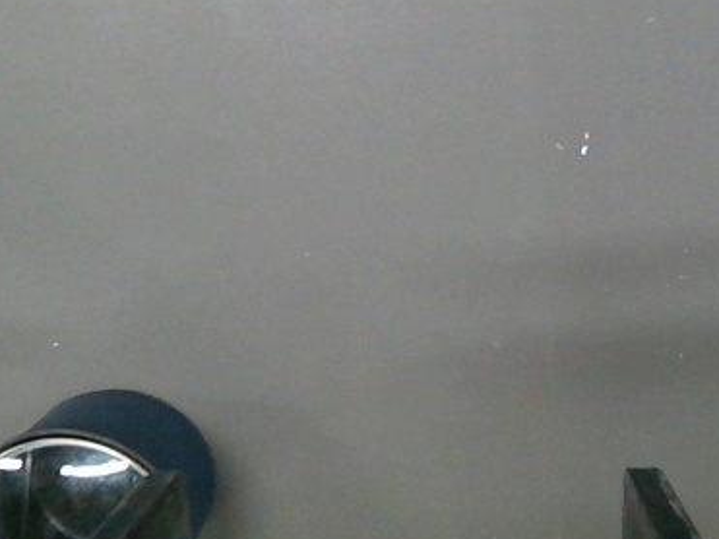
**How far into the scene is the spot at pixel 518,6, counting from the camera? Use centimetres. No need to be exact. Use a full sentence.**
The distance between the lens and the spot at pixel 518,6 is 52 cm.

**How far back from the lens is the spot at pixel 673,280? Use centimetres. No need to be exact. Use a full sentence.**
From the lens, the spot at pixel 673,280 is about 56 cm away.

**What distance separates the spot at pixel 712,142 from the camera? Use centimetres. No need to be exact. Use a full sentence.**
The camera sees the spot at pixel 712,142 at a depth of 53 cm.

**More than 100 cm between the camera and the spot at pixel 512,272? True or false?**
False

